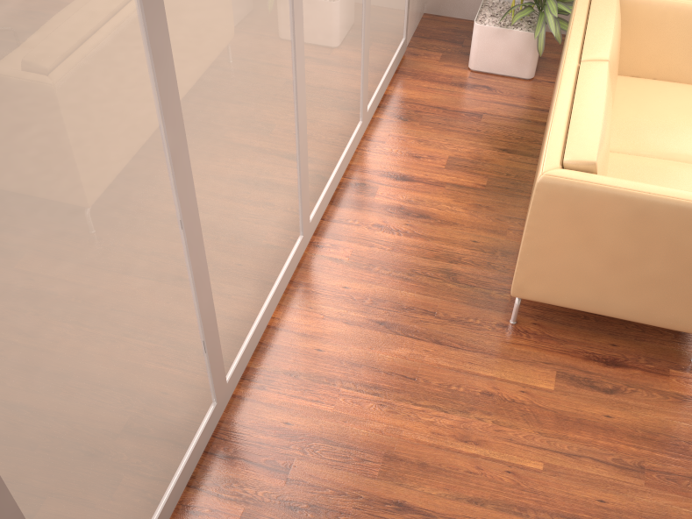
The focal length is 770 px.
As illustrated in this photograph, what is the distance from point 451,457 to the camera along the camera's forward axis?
2.88 meters

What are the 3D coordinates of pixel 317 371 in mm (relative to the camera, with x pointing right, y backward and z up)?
(-117, -3193, -465)

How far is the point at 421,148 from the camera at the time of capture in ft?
14.4

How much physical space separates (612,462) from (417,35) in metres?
3.45

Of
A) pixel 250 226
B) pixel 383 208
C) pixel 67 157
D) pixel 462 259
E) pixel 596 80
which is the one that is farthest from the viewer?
pixel 383 208

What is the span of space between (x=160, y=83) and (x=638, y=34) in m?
2.98

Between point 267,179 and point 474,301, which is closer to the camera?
point 267,179

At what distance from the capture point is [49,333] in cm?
176

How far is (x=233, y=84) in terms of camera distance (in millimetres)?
2523

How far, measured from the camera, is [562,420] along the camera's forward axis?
3014 millimetres

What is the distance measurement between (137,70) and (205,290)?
0.87 metres

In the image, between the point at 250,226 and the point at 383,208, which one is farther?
the point at 383,208

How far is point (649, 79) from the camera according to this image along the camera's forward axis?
4206mm

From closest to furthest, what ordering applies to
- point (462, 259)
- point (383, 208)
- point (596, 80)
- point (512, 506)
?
point (512, 506) < point (596, 80) < point (462, 259) < point (383, 208)

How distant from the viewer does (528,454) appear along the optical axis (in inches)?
114

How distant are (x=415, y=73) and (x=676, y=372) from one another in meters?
2.63

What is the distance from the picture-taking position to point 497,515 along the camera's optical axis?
2701mm

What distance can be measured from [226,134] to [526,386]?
1573 mm

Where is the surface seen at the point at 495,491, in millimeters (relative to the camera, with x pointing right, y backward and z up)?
(551, -2773, -852)

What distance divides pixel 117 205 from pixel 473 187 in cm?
253

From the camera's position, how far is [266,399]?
121 inches

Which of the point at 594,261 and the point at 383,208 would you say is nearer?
the point at 594,261

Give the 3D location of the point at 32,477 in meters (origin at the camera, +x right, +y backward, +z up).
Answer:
(-0.73, -1.79, -0.51)
